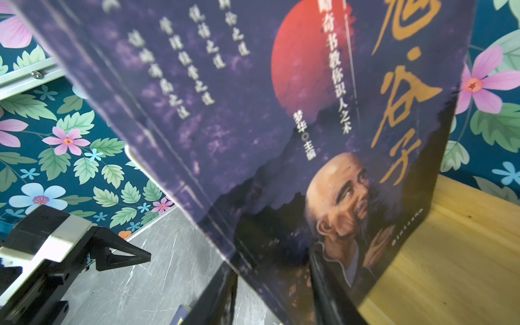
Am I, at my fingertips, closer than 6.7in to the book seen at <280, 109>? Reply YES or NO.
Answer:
YES
